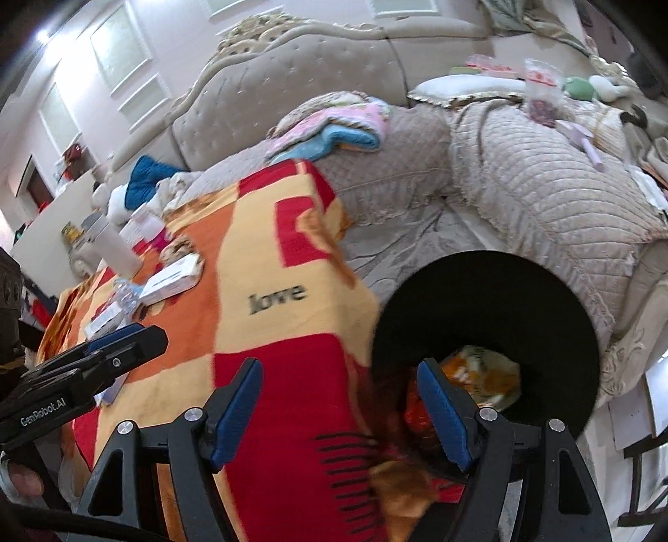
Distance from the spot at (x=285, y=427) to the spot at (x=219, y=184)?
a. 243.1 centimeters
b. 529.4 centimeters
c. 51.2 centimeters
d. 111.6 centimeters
d
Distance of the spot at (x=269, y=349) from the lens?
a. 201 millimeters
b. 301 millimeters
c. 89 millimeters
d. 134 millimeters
a
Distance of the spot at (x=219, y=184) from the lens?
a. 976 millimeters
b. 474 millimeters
a
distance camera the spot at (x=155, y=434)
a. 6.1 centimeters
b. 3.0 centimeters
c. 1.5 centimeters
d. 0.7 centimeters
a
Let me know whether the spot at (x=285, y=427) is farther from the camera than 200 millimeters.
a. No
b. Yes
a
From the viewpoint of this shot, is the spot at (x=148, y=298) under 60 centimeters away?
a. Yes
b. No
a
